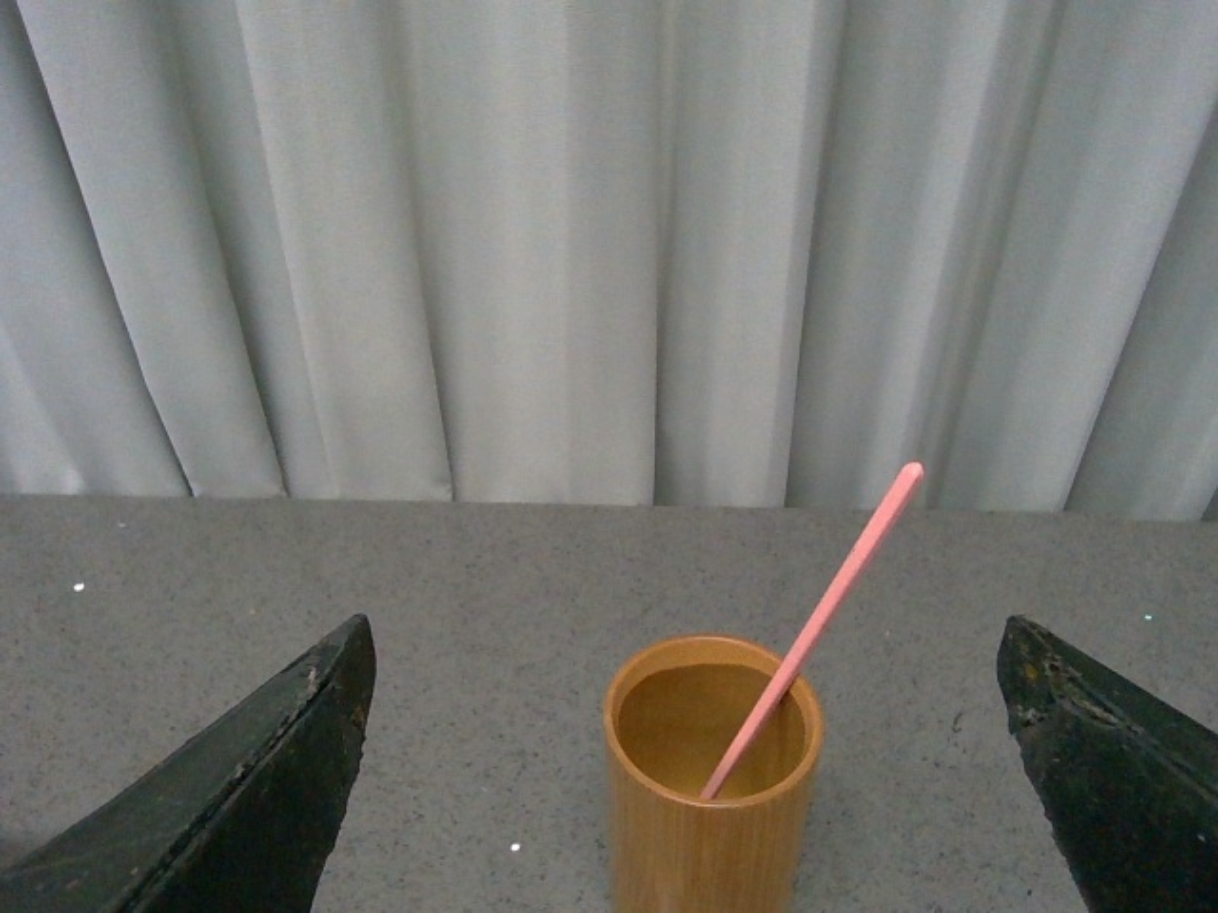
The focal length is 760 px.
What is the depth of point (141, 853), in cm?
6.1
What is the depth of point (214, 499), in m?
0.636
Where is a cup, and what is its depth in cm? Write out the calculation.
Position in the image: (691, 854)
Edges: (609, 774), (813, 774)
Apparent span = 813 − 609 = 204 px
True span ≈ 7.2 cm
Distance = focal length × true span / apparent span = 760 × 7.2 / 204 = 26.8 cm
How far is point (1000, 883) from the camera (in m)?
0.358
